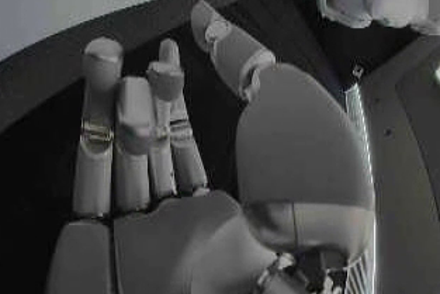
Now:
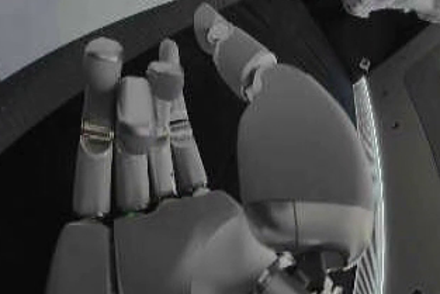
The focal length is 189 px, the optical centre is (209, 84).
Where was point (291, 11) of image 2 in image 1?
[285, 16]
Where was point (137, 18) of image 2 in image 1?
[122, 14]
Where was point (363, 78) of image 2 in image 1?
[355, 85]
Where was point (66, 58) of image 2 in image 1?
[48, 52]
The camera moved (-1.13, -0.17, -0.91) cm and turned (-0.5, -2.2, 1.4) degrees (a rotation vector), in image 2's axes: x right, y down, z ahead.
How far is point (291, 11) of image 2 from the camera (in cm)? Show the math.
In image 1: (285, 16)
Lens distortion: too large to triangulate
Depth ≈ 202.7 cm
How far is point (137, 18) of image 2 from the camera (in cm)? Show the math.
In image 1: (122, 14)
Lens distortion: too large to triangulate
Depth ≈ 26.2 cm
